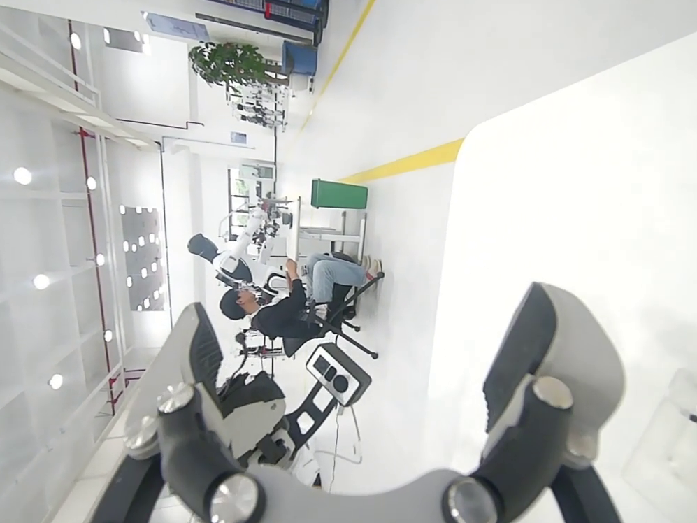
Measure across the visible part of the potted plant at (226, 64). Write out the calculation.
True size ≈ 106.8 cm
Opposite edges: (191, 64), (269, 66)
Size in the image = sqrt((269 - 191)^2 + (66 - 64)^2) = 78 px
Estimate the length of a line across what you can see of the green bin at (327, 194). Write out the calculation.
True size ≈ 49.6 cm
Opposite edges: (311, 193), (367, 197)
Size in the image = sqrt((367 - 311)^2 + (197 - 193)^2) = 56 px
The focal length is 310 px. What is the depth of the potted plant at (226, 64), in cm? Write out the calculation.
Distance = focal length * true size / size in the image = 310 * 106.8 / 78 = 424.5 cm
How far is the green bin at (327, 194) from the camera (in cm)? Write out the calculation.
Distance = focal length * true size / size in the image = 310 * 49.6 / 56 = 274.6 cm
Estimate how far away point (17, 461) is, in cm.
395.6
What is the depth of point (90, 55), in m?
5.456
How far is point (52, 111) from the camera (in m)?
5.069
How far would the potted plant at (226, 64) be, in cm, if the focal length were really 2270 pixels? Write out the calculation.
Distance = focal length * true size / size in the image = 2270 * 106.8 / 78 = 3108.2 cm
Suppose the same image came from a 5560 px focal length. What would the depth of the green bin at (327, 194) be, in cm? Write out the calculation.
Distance = focal length * true size / size in the image = 5560 * 49.6 / 56 = 4924.6 cm
